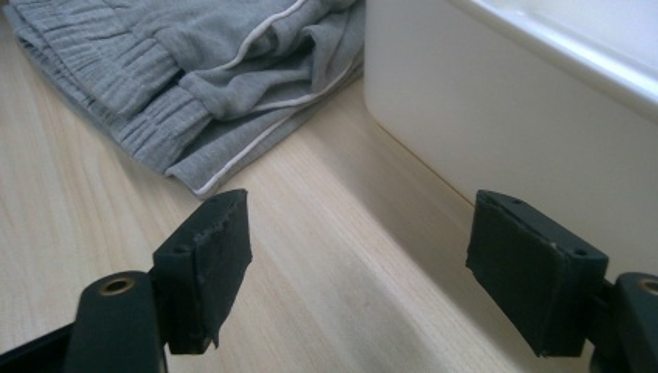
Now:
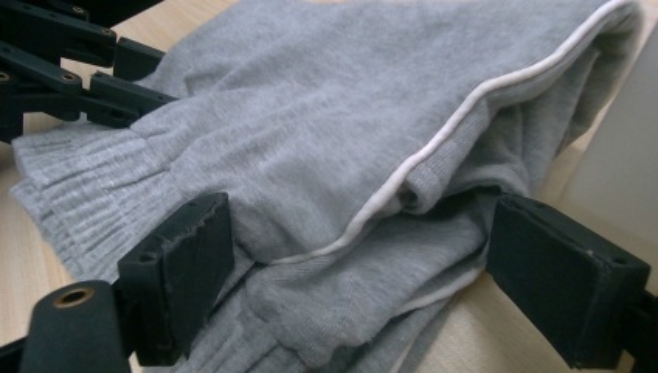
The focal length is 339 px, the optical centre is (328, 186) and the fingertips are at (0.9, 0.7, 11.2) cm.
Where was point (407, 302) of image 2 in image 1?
[269, 99]
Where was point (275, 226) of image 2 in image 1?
[196, 48]
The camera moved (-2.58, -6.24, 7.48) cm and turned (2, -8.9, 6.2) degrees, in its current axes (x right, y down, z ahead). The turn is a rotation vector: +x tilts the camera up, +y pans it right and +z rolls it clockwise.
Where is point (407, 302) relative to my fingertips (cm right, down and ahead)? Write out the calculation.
Same point in image 1: (269, 99)
Lens distortion: small
Without the rotation = (269, 99) rotated by (-2, 8.9, -6.2) degrees = (314, 117)
Shift in y = 117 - 302 = -185 px
Pixels from centre = 117 - 186 = -69 px
Depth = (focal length · move down - pixels from centre · move ahead) / shift = (339 · (-6.24) - (-69) · 7.48) / (-185) = (-2115.36 - (-516.12)) / (-185) = -1599.24 / (-185) = 8.6 cm
Right of the camera = (x - centre x) · depth / focal length = (407 - 328) · 8.6 / 339 = 2.0 cm
Down from the camera = (y - centre y) · depth / focal length = (302 - 186) · 8.6 / 339 = 2.9 cm
From the fingertips = (right, down, depth) - fingertips = (2.0, 2.9, 8.6) - (0.9, 0.7, 11.2) = (1.1, 2.2, -2.6) cm
Is that point where the fingertips would close? maybe
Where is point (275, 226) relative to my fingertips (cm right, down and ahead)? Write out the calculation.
Same point in image 1: (196, 48)
Lens distortion: small
Without the rotation = (196, 48) rotated by (-2, 8.9, -6.2) degrees = (242, 79)
Shift in y = 79 - 226 = -147 px
Pixels from centre = 79 - 186 = -107 px
Depth = (focal length · move down - pixels from centre · move ahead) / shift = (339 · (-6.24) - (-107) · 7.48) / (-147) = (-2115.36 - (-800.36)) / (-147) = -1315 / (-147) = 8.9 cm
Right of the camera = (x - centre x) · depth / focal length = (275 - 328) · 8.9 / 339 = -1.4 cm
Down from the camera = (y - centre y) · depth / focal length = (226 - 186) · 8.9 / 339 = 1.1 cm
From the fingertips = (right, down, depth) - fingertips = (-1.4, 1.1, 8.9) - (0.9, 0.7, 11.2) = (-2.3, 0.4, -2.3) cm
Is that point where the fingertips would close? maybe
